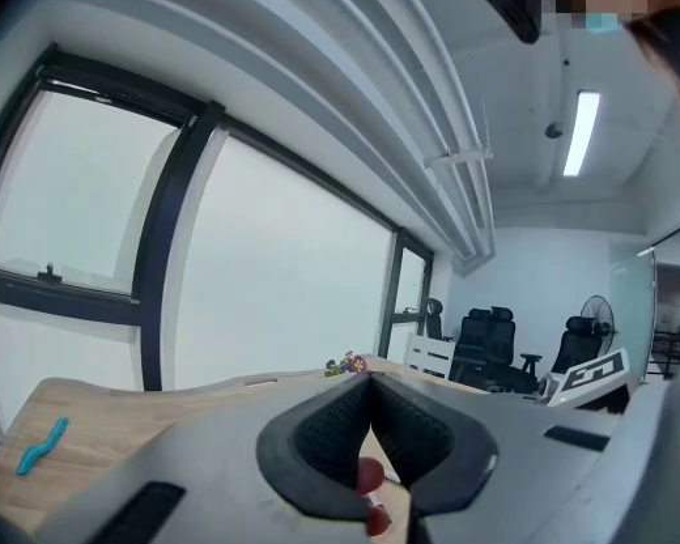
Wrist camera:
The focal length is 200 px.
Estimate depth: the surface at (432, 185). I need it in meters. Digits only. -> 1.36
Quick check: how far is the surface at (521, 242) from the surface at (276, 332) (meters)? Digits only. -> 3.55
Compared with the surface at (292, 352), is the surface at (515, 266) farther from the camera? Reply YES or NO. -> YES
